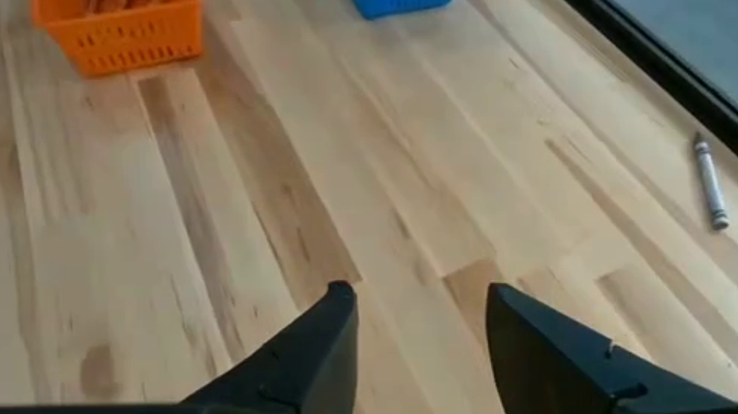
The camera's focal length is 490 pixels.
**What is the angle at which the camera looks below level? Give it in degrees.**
55

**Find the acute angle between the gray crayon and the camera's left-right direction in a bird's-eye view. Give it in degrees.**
81

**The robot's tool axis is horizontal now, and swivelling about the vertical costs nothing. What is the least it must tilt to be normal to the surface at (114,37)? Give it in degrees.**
7

